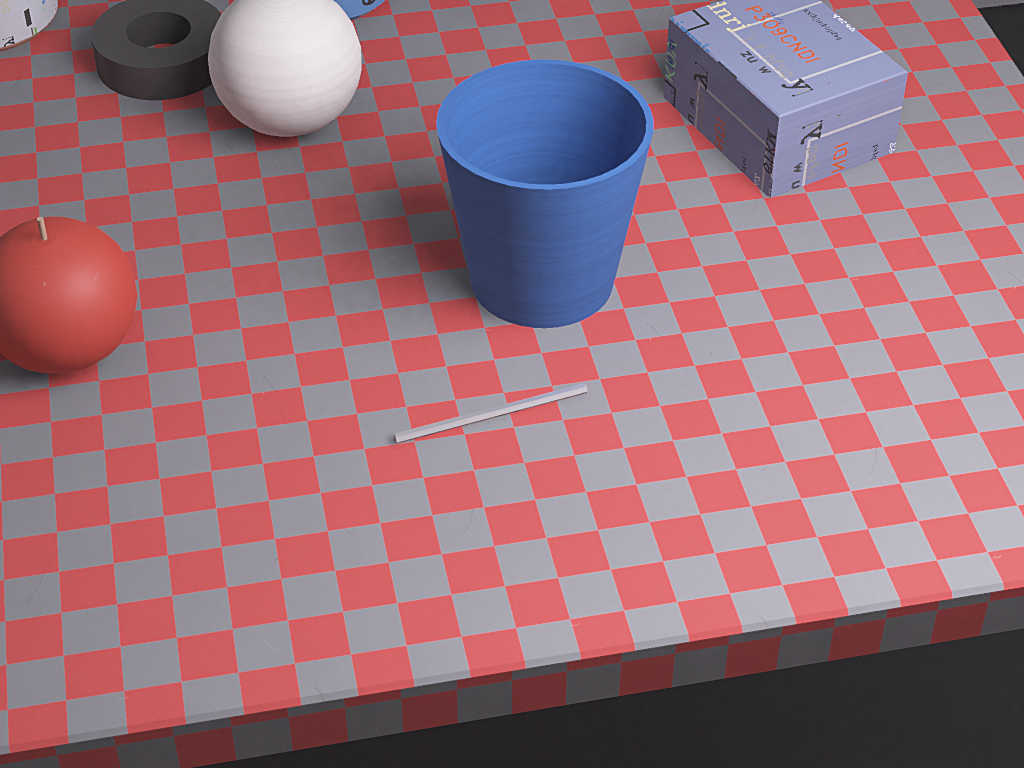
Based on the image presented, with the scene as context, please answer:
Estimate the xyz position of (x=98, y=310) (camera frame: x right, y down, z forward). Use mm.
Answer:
(-166, -29, 790)

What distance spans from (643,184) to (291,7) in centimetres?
18.1

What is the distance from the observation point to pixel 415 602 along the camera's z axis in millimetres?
734

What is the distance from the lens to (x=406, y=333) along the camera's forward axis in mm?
842

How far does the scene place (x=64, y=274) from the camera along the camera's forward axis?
78.3 cm

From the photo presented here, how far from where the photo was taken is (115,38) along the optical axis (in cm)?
96.8

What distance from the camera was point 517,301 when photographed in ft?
2.732

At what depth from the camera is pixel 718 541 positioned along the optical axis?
0.757m

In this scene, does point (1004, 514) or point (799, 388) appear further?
point (799, 388)

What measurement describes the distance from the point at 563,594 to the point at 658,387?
0.119 meters

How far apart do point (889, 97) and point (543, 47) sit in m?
0.186

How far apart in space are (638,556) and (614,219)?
14.4cm

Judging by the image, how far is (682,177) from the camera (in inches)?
36.21

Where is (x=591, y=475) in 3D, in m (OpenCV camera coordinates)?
(0.032, 0.036, 0.782)

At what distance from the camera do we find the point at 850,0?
1.028m

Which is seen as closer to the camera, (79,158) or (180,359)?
(180,359)

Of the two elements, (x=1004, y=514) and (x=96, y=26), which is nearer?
(x=1004, y=514)
